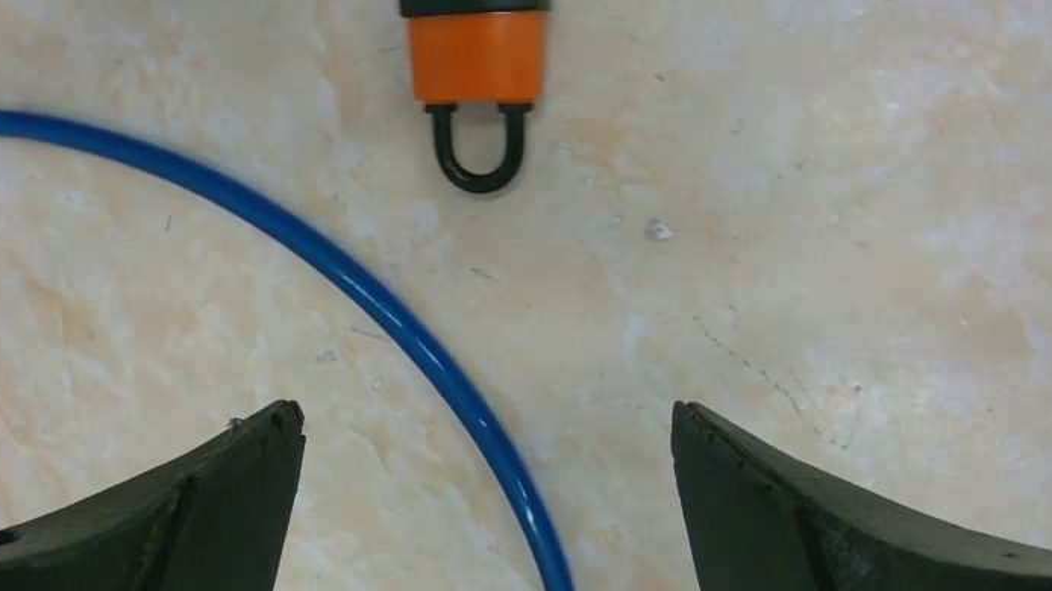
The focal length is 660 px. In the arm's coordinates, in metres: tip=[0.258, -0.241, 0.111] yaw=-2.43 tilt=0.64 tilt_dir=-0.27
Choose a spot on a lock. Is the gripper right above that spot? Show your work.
Lock: pixel (472, 11)
Where the gripper would land: (590, 304)
Gap right in the image ≈ -0.035 m
Gap up in the image ≈ 0.094 m
Image right, in the arm's axes = (cos(yaw), sin(yaw)) = (cos(-2.43), sin(-2.43)) = (-0.757, -0.653)
Image up, in the arm's axes = (-sin(yaw), cos(yaw)) = (0.653, -0.757)
Move = gap right * image right + gap up * image up = -0.035 * (-0.757, -0.653) + 0.094 * (0.653, -0.757) = (0.088, -0.048) m
Target = tip + move = (0.258, -0.241) + (0.088, -0.048) = (0.346, -0.289) m
Length of the move = sqrt(0.088^2 + (-0.048)^2) = 0.100 m
Lined up (within 0.02 m)? 0.100 >= 0.02, so no
